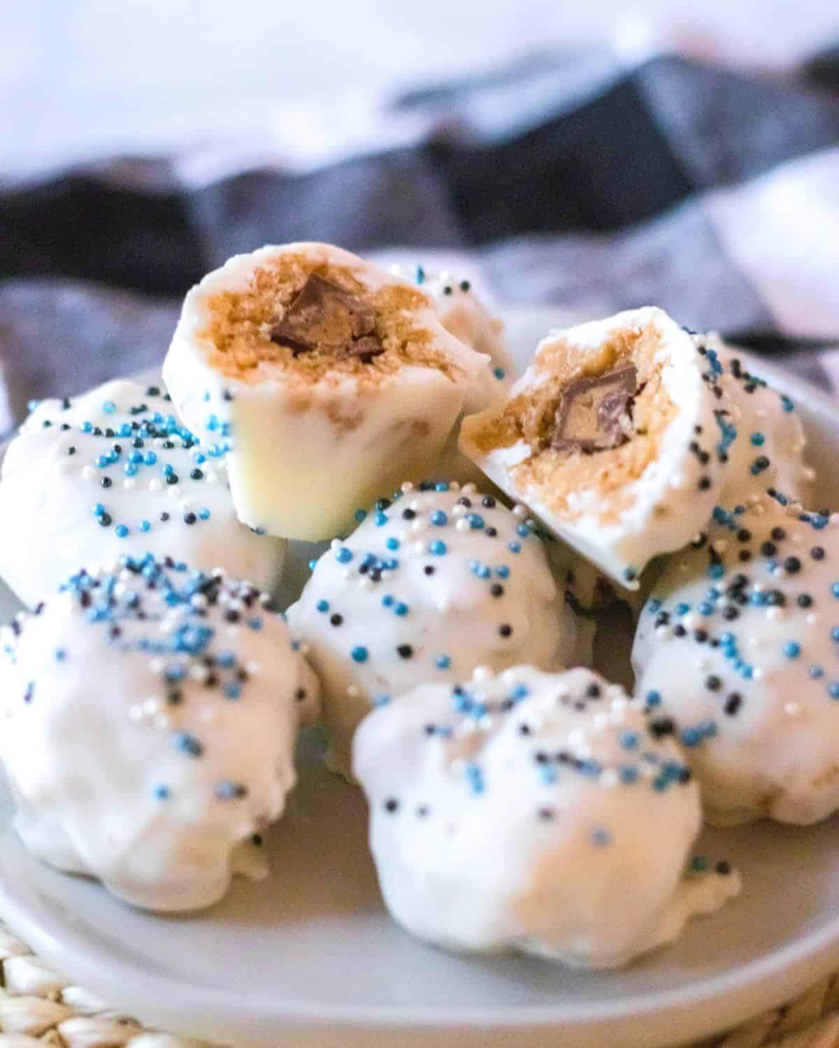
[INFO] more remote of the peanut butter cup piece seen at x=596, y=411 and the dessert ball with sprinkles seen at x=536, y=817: The peanut butter cup piece
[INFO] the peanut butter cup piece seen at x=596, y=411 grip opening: 1.0 cm
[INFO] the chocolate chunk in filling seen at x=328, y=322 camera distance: 23.2 cm
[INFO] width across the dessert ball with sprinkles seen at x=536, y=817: 4.1 cm
